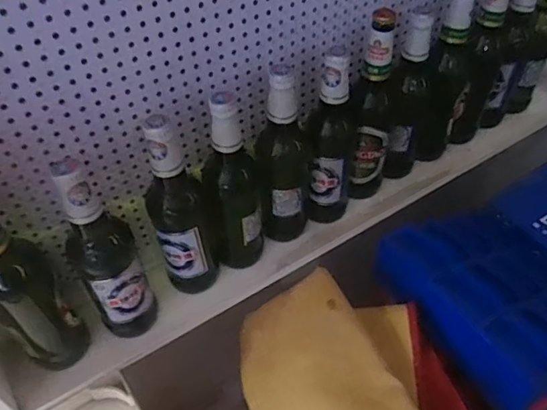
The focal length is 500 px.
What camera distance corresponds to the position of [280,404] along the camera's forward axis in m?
0.644

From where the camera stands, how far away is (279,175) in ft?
2.117

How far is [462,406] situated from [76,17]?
639 mm

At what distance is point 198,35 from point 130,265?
0.261 metres

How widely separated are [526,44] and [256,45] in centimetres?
48.5

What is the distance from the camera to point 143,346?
0.646 metres

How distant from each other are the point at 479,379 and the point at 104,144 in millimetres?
587

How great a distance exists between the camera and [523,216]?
32.51 inches

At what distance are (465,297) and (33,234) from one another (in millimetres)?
559

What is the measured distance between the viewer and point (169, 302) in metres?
0.668

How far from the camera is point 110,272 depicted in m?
0.544

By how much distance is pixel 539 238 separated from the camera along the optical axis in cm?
79.8

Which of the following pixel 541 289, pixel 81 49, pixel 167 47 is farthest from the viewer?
pixel 541 289

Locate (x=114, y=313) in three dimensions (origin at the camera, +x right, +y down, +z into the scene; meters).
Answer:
(-0.186, 0.126, 0.588)

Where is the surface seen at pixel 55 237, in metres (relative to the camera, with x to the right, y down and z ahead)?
(-0.250, 0.037, 0.579)

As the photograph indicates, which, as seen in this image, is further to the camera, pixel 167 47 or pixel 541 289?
pixel 541 289

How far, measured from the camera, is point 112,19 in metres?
0.464

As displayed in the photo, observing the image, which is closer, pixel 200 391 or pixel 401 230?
pixel 401 230

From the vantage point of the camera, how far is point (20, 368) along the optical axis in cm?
60.8

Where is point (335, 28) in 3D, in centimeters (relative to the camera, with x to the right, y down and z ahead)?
(7.8, -22.3, 63.7)

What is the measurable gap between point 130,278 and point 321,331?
0.887ft

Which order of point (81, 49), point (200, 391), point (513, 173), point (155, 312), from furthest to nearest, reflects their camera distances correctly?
point (513, 173) → point (200, 391) → point (155, 312) → point (81, 49)
